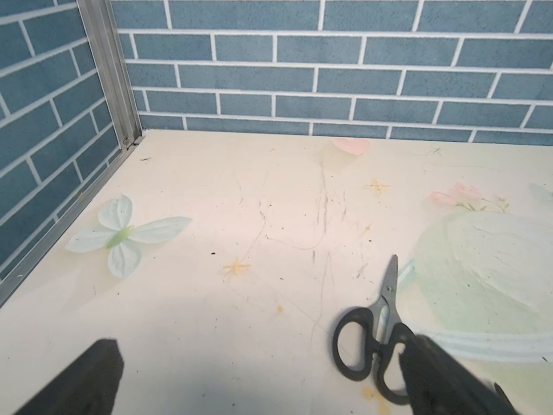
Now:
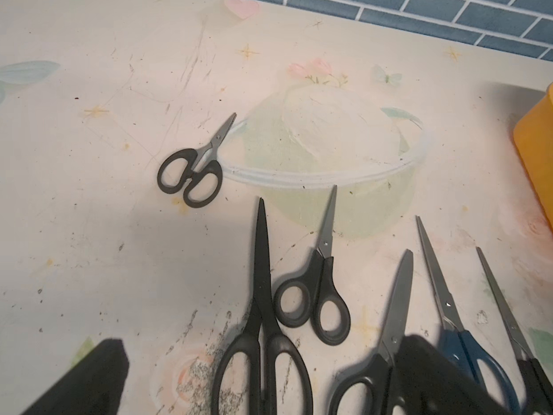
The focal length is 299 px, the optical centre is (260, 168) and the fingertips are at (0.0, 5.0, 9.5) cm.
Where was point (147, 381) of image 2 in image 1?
out of view
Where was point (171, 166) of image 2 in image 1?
[343, 336]
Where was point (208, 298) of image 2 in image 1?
out of view
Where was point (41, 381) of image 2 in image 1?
out of view
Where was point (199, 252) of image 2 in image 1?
out of view
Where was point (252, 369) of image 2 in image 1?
out of view
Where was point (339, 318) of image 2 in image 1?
out of view
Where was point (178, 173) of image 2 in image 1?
[357, 346]
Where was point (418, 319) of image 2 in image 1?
out of view
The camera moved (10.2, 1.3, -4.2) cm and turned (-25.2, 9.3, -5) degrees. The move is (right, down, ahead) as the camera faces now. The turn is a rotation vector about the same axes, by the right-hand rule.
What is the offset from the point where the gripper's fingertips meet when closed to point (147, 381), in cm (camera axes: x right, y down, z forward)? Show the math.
Match in image 1: out of view, so can't triangulate
Depth ≈ 20.5 cm
Right of the camera ≈ -7.7 cm
Down from the camera ≈ 13.6 cm
From the fingertips = (right, down, depth) - fingertips = (-7.7, 13.6, 20.5) - (0.0, 5.0, 9.5) = (-7.7, 8.6, 11.0) cm
Between the fingers? no
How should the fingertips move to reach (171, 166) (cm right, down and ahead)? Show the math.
Match in image 1: (343, 336)
Lens distortion: small
Without the rotation = (343, 336) rotated by (25.2, -9.3, 5) degrees = (277, 191)
Shift in x = 277 - 171 = 106 px
Pixels from centre = 277 - 260 = 17 px
Depth = (focal length × move right - pixels from centre × move ahead) / shift = (299 × 10.2 - 17 × (-4.2)) / 106 = (3049.8 - (-71.4)) / 106 = 3121.2 / 106 = 29.4 cm
Right of the camera = (x - centre x) × depth / focal length = (171 - 260) × 29.4 / 299 = -8.8 cm
Down from the camera = (y - centre y) × depth / focal length = (166 - 168) × 29.4 / 299 = -0.2 cm
From the fingertips = (right, down, depth) - fingertips = (-8.8, -0.2, 29.4) - (0.0, 5.0, 9.5) = (-8.8, -5.2, 19.9) cm
Between the fingers? no
